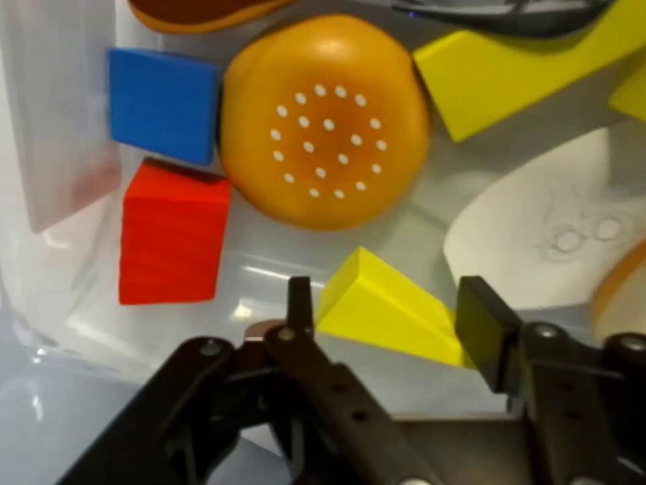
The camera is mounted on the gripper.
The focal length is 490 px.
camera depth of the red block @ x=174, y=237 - 0.177m.
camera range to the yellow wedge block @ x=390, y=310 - 0.160m.
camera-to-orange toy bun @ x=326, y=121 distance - 0.154m.
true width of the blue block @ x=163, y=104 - 0.038m.
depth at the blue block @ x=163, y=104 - 0.162m.
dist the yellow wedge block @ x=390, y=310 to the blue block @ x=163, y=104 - 0.100m.
